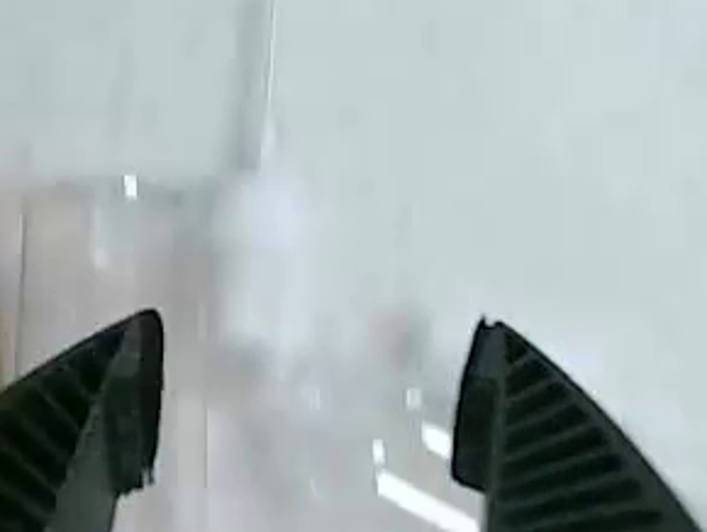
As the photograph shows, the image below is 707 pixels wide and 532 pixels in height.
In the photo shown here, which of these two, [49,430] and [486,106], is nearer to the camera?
[49,430]

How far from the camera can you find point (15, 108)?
0.278 metres

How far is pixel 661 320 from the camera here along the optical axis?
0.274m

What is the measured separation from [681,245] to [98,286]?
0.141 m

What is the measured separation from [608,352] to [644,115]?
0.197 ft

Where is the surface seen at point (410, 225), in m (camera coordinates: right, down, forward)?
(0.014, -0.010, 0.276)

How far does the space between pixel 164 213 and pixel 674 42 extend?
0.443 ft

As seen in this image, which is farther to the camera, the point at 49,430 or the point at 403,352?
the point at 403,352

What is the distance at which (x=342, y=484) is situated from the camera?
0.261 meters

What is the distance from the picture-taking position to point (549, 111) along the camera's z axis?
11.19 inches

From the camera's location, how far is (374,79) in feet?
0.931

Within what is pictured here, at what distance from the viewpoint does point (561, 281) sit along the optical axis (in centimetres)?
27.5

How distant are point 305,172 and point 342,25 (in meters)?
0.041

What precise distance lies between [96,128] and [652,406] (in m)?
0.149

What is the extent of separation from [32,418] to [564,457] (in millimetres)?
53

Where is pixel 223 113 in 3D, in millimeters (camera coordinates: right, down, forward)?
(-33, -39, 280)

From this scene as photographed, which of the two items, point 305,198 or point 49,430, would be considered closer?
point 49,430

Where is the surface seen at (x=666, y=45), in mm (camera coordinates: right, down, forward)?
(78, -56, 290)

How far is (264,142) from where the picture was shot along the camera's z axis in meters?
0.279

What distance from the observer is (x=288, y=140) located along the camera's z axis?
279 mm

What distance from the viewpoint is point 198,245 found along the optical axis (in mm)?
272
